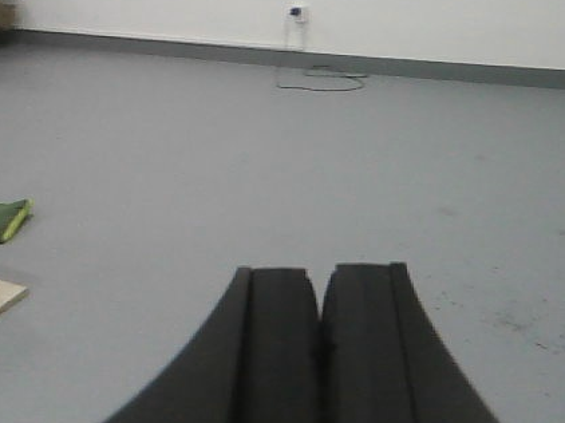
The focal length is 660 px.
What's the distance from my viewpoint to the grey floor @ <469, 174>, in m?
2.27 m
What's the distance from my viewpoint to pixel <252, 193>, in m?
2.22 m
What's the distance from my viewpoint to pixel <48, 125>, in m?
2.96 m
